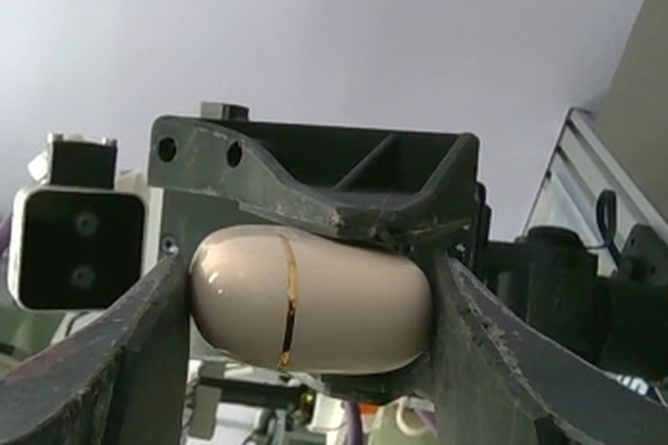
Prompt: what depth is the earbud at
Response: Approximately 0.126 m.

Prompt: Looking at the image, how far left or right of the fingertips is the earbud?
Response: 0.005 m to the left.

